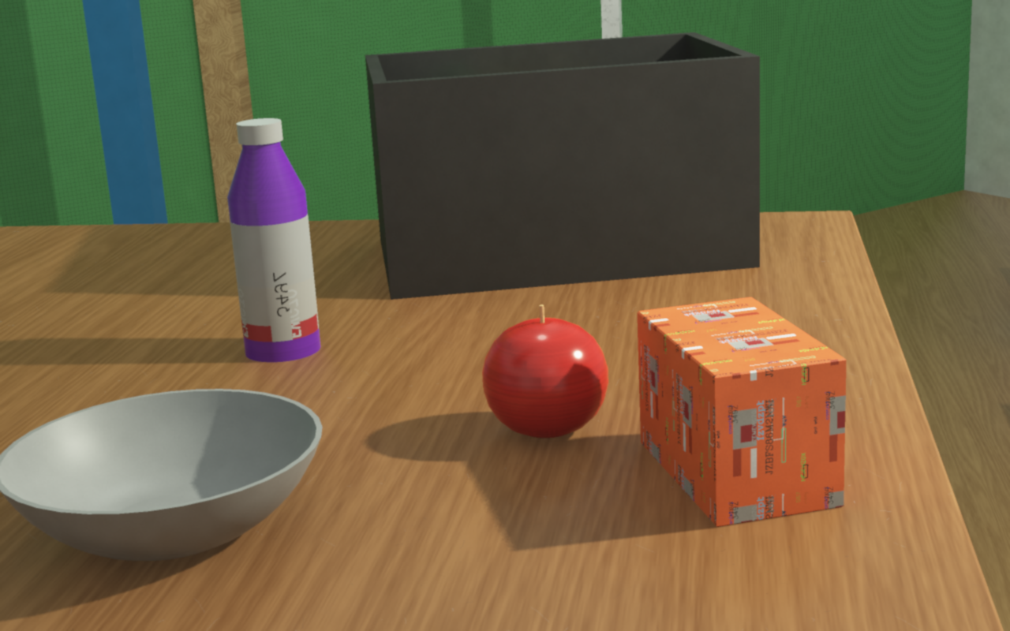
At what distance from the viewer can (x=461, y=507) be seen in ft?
2.393

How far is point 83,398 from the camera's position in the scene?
92.3 cm

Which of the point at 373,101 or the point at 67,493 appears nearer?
the point at 67,493

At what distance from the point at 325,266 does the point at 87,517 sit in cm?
59.4

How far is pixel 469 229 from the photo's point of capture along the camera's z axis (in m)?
1.099

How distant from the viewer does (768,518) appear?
2.286 ft

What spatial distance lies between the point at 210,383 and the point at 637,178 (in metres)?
0.376

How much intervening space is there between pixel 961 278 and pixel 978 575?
368.5 cm

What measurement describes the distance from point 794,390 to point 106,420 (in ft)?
1.219

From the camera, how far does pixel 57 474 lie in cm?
73.9

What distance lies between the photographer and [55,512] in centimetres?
64.1

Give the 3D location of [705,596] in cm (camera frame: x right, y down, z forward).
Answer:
(9.0, 12.6, 62.6)

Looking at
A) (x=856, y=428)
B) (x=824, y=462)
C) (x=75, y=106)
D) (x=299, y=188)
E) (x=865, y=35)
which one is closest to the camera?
(x=824, y=462)

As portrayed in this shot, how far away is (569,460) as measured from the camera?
781mm

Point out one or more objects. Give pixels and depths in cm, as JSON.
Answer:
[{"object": "box", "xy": [742, 409], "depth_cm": 67.6}]

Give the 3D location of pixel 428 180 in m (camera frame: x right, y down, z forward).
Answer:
(-0.059, -0.105, 1.083)

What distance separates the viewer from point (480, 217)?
3.598 feet

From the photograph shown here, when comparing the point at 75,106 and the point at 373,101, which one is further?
the point at 75,106
